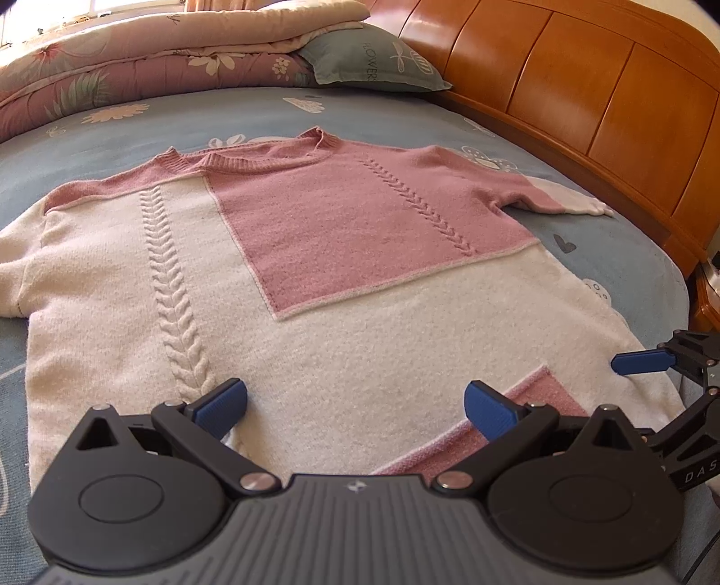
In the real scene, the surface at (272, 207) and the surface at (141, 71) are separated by 66.9 cm, point to point.
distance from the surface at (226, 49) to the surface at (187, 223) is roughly 73.3 cm
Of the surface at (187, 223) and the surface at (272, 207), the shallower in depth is the surface at (187, 223).
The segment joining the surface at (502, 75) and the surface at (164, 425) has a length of 103.0 cm.
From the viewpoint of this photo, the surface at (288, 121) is 46.6 cm away.
